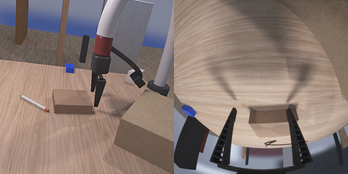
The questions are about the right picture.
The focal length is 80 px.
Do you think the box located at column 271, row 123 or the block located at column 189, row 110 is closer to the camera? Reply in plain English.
Of the block located at column 189, row 110 and the box located at column 271, row 123, the one nearer the lens is the box.
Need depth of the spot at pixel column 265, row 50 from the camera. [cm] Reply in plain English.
In camera coordinates, the spot at pixel column 265, row 50 has a depth of 7.9 cm.
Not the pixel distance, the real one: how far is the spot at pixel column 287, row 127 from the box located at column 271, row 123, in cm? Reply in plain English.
The actual distance between the spot at pixel column 287, row 127 and the box located at column 271, row 123 is close to 4.4 cm.
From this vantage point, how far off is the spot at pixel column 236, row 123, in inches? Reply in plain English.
The spot at pixel column 236, row 123 is at a depth of 8.0 in.
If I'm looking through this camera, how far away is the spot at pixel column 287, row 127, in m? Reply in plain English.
Measured from the camera, the spot at pixel column 287, row 127 is 0.140 m away.
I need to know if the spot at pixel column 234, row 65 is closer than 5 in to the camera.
yes
